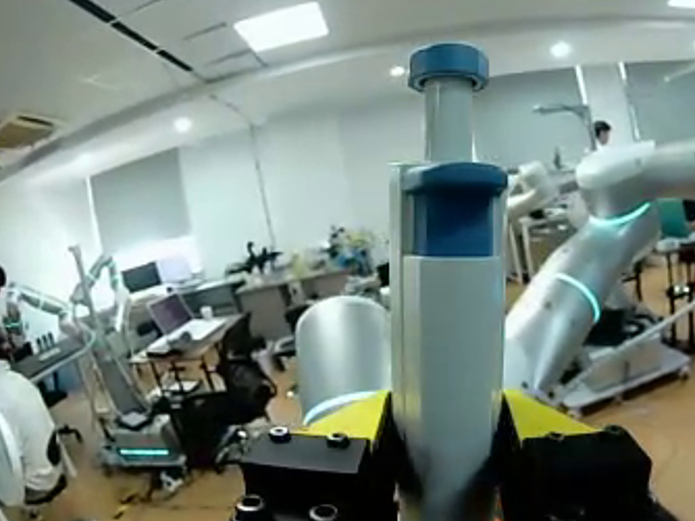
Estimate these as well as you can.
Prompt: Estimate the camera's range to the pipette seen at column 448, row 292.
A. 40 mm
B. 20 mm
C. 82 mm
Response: C. 82 mm

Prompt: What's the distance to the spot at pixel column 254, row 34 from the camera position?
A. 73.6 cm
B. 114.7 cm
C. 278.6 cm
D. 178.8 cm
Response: C. 278.6 cm

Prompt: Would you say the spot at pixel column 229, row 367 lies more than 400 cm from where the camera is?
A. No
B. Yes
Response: A. No

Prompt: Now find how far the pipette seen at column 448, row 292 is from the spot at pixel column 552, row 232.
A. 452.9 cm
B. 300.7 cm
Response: A. 452.9 cm

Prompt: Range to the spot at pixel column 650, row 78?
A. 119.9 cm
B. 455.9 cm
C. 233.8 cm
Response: B. 455.9 cm

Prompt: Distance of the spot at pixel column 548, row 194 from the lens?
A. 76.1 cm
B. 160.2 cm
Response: B. 160.2 cm

